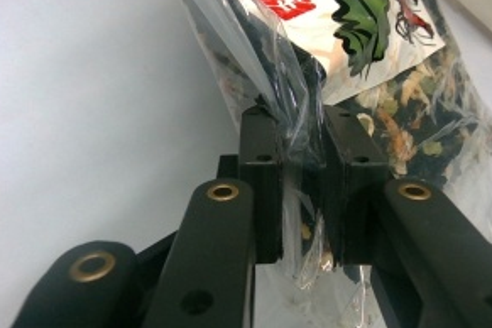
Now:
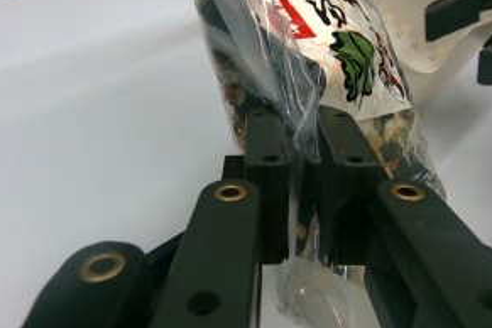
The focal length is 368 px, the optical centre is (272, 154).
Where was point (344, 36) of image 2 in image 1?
moved
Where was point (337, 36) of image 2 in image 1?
moved
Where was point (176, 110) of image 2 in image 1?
[174, 28]
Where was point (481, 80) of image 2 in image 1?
moved
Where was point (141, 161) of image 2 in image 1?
[105, 118]
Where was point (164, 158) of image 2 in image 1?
[148, 114]
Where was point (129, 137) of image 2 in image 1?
[87, 71]
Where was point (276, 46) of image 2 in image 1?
moved
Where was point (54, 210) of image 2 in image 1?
out of view
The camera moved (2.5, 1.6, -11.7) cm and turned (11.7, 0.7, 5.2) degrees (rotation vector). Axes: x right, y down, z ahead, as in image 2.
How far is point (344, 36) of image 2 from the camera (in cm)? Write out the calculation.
Match in image 1: it moved, so can't triangulate
Depth by eye ≈ 13.7 cm
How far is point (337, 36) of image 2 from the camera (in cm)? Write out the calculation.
Match in image 1: it moved, so can't triangulate
Depth by eye ≈ 13.5 cm
